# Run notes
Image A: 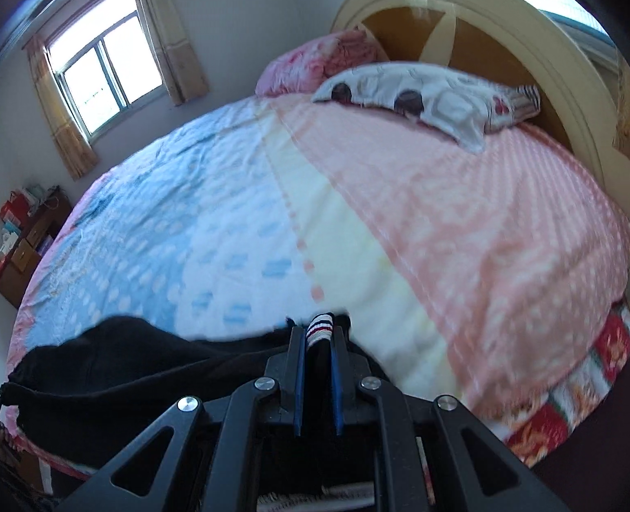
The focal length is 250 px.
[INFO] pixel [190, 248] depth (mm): 329
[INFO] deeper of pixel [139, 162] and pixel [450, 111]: pixel [139, 162]
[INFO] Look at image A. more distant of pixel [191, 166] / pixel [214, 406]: pixel [191, 166]
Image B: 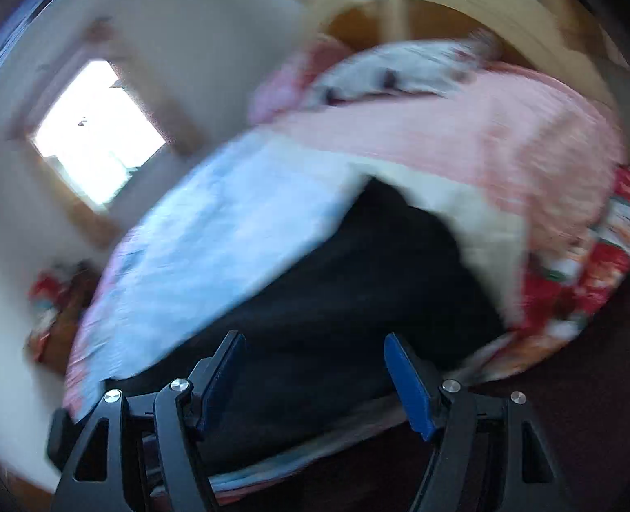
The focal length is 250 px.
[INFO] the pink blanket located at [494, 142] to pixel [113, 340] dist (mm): 855
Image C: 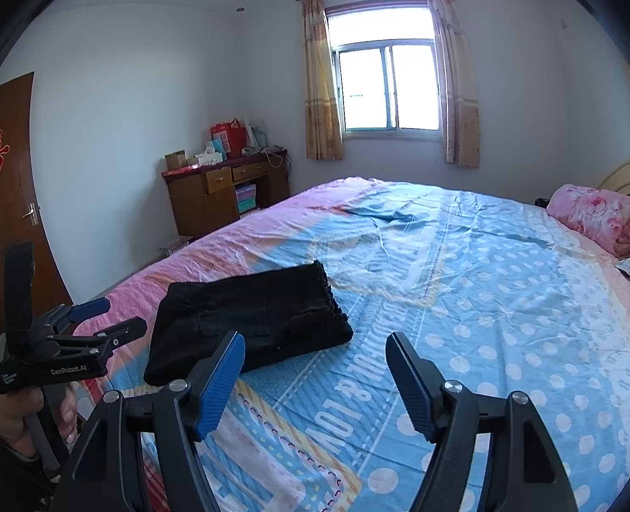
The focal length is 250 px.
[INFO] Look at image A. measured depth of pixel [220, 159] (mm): 573
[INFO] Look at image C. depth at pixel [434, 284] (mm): 448
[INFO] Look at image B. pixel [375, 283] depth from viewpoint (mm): 152
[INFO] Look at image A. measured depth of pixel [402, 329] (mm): 148
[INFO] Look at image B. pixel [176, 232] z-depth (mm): 700
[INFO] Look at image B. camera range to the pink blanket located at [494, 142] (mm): 170
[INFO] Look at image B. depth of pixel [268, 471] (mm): 135
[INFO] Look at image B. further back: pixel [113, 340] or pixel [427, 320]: pixel [113, 340]
